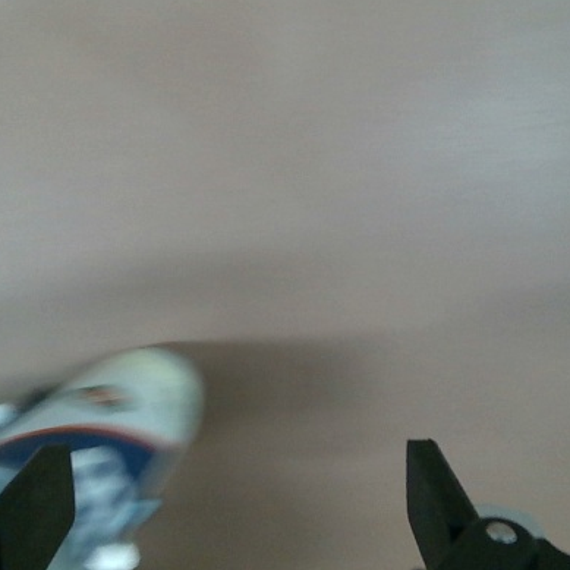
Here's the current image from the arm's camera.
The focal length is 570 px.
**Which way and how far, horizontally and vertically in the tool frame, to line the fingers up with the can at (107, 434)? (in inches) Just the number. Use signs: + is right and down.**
[-2.7, 1.7]

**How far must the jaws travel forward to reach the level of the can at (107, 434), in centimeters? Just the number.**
10.0

